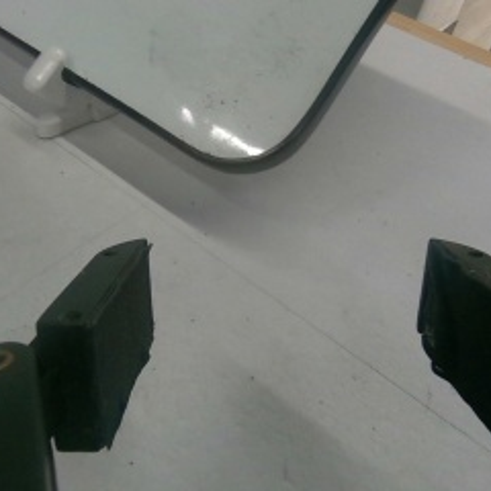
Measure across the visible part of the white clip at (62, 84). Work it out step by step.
True span: about 3.5 cm
Edge pixels: (50, 49), (77, 126)
Apparent span = sqrt((77 - 50)^2 + (126 - 49)^2) = 82 px
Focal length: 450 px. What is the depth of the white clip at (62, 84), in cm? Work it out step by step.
Distance from the camera = focal length * true span / apparent span = 450 * 3.5 / 82 = 19.2 cm
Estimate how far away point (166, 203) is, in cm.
19.2
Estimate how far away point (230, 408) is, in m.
0.14
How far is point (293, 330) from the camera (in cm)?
16.0
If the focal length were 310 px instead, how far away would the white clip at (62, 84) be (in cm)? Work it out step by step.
Distance from the camera = focal length * true span / apparent span = 310 * 3.5 / 82 = 13.2 cm
